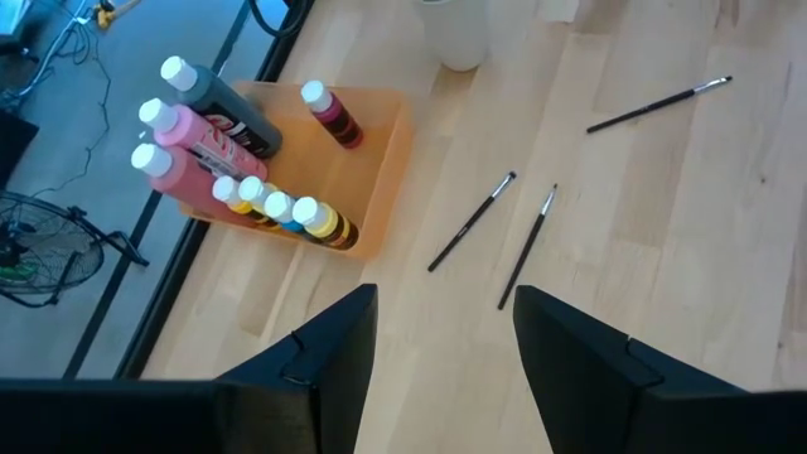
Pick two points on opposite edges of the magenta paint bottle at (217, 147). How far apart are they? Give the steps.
Real size ≈ 16.0 cm
Endpoints: (140, 109), (266, 172)
Size in pixels = √((266 − 140)² + (172 − 109)²) = 141 px
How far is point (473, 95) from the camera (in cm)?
48.4
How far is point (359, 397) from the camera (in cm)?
8.6
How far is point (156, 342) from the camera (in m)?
0.518
